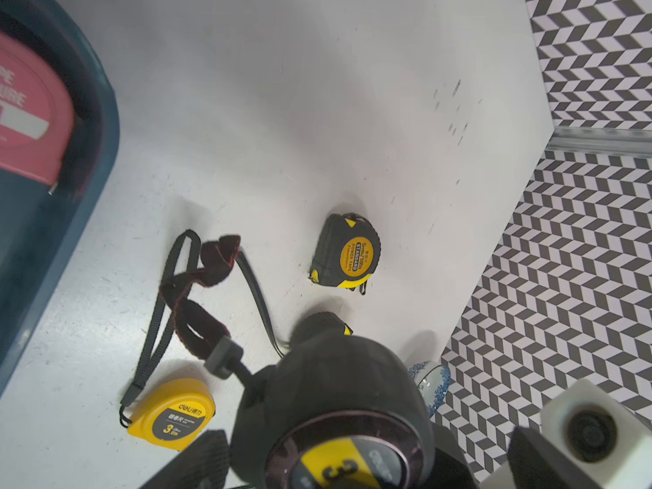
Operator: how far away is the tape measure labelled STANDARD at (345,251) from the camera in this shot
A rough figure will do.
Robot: 330mm
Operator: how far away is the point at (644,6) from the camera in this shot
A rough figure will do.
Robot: 364mm
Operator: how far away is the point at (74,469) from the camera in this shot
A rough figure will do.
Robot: 262mm
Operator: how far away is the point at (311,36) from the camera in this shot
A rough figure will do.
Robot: 282mm
